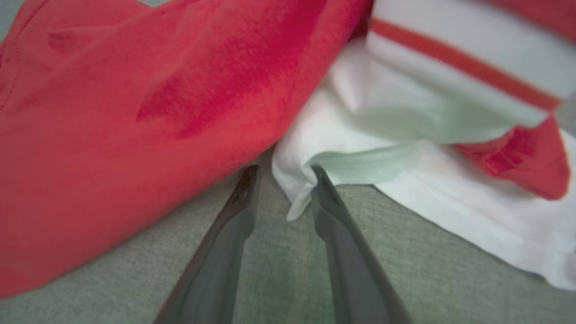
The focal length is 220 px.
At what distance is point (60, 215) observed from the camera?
0.337ft

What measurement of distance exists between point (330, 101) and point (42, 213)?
15.3 centimetres

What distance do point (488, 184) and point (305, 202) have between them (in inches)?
4.09

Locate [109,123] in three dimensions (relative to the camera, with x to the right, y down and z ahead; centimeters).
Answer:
(-10.5, -2.1, 12.7)

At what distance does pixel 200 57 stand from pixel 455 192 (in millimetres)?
149

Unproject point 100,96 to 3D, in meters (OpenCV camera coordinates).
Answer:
(-0.115, -0.039, 0.131)

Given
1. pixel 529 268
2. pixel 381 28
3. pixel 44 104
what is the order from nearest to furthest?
pixel 381 28
pixel 529 268
pixel 44 104

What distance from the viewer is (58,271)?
3.73 inches

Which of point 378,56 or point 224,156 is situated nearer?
point 378,56

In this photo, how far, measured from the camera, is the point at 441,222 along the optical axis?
0.112 m

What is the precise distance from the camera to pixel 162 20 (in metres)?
0.132

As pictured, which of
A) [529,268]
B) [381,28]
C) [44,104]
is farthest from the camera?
[44,104]

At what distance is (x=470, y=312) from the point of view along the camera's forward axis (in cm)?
9.0

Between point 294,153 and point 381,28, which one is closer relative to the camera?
point 381,28

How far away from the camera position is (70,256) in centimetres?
9.5

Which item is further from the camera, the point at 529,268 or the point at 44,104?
the point at 44,104

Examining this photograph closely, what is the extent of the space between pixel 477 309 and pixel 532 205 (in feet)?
0.191

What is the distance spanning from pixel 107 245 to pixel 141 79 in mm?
95

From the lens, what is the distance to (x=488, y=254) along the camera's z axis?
99 millimetres

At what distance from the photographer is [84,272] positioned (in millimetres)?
97

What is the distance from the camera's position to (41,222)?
0.331ft

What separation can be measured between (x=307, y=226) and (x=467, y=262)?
7.6 cm

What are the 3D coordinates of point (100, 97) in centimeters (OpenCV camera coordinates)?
(-11.4, -3.7, 13.1)
